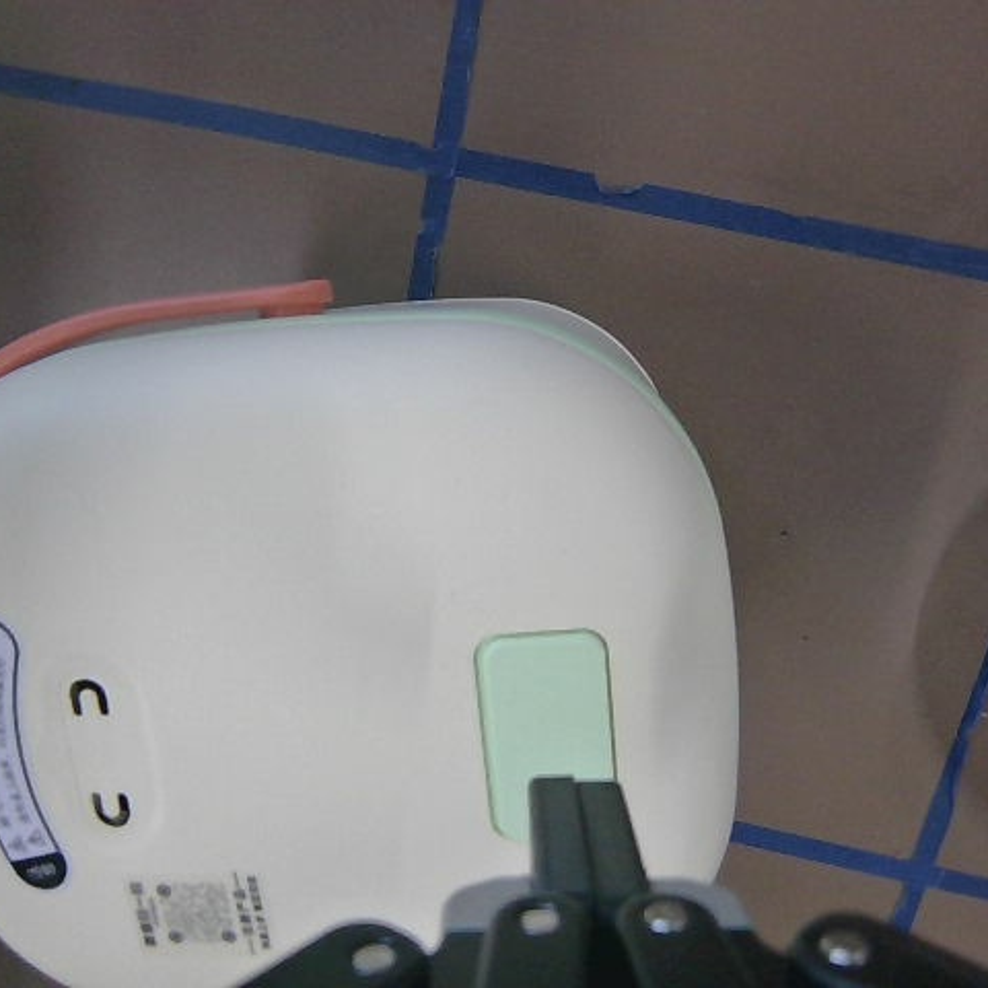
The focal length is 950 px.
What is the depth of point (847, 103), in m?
0.321
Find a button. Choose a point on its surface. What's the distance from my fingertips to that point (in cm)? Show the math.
Where the fingertips would meet: at (577, 845), depth ≈ 16.0 cm
Button: at (544, 680), depth ≈ 18.4 cm
Forward = object depth - fingertip depth = 18.4 - 16.0 = 2.4 cm
Right of the fingertips ≈ -0.5 cm
Down from the fingertips ≈ -2.3 cm
Distance = sqrt(forward^2 + right^2 + down^2) = sqrt(2.4^2 + (-0.5)^2 + (-2.3)^2) = 3.4 cm
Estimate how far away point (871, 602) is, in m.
0.363
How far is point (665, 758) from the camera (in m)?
0.190
